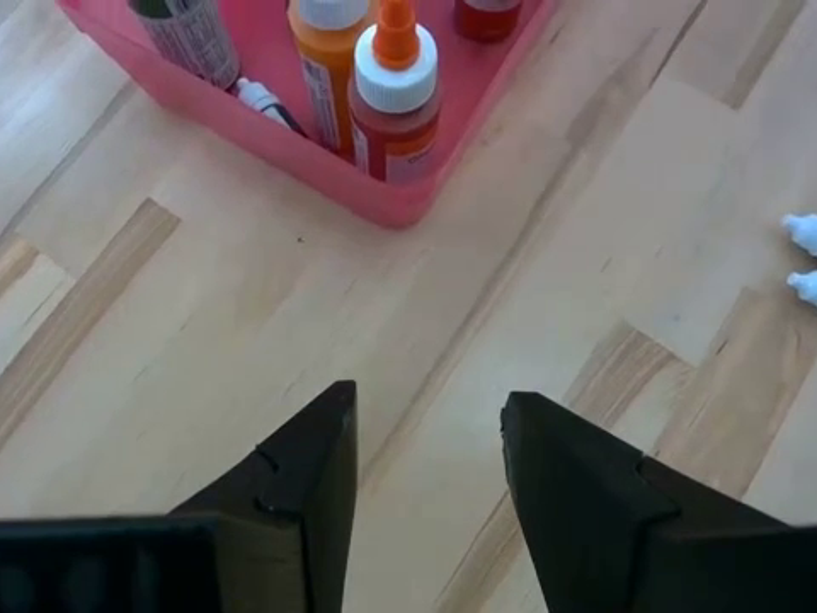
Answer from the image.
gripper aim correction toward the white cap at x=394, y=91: 0.008 m left; 0.062 m up
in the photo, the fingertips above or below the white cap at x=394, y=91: below
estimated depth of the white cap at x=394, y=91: 0.176 m
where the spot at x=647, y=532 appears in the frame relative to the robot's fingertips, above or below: below
